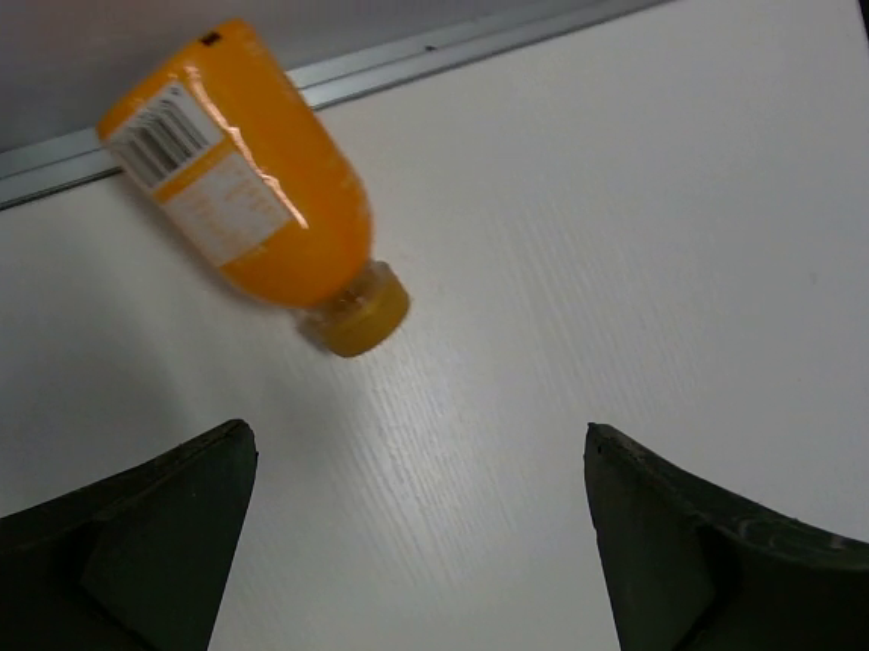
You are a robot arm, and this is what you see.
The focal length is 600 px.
Give the distance from the end effector fingertips to the orange bottle @ (215,135). around 0.114 m
